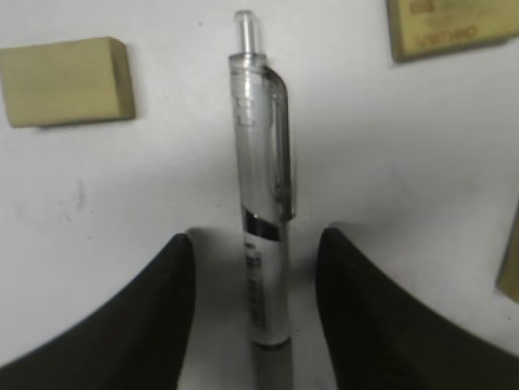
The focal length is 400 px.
### how far is the pen away from the gripper tips
21 mm

